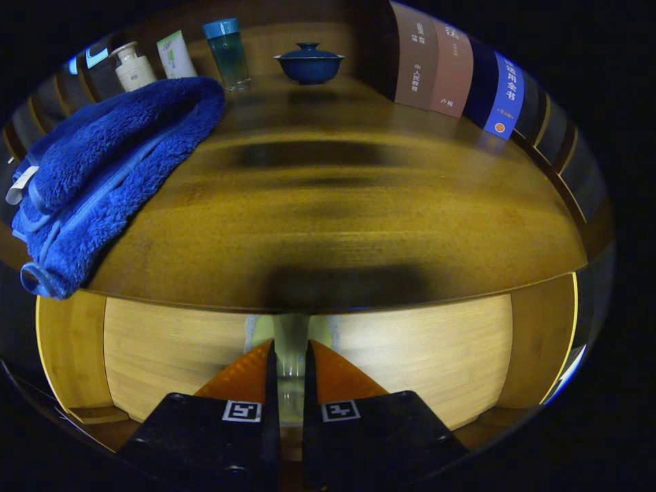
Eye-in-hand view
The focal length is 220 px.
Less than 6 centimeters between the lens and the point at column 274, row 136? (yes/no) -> No.
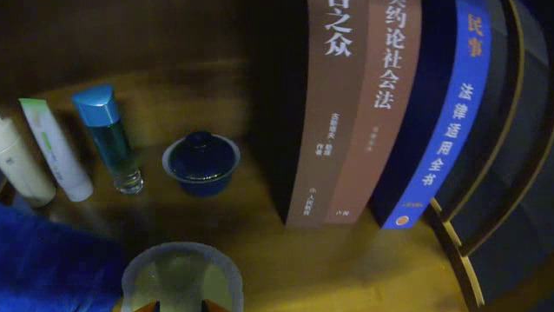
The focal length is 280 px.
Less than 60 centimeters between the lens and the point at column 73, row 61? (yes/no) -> Yes.
